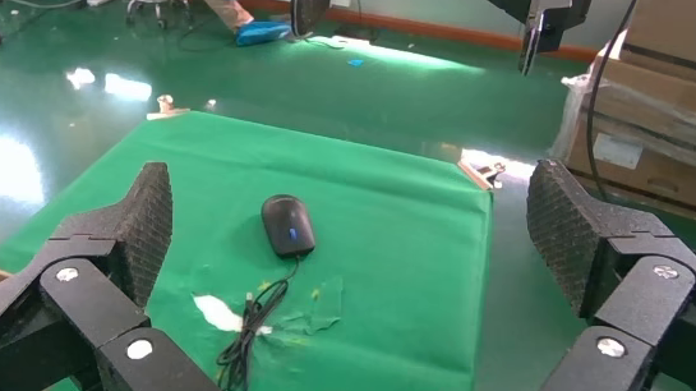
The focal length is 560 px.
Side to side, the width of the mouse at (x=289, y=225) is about 0.065m.
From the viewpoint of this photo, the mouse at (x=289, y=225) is 0.748m away.
